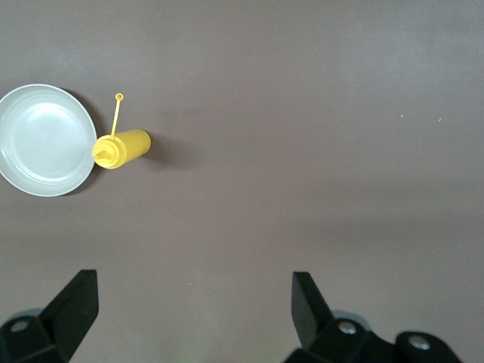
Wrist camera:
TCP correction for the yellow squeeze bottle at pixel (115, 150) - 129 mm to the left / 36 mm up.
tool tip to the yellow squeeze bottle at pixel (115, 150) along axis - 301 mm.
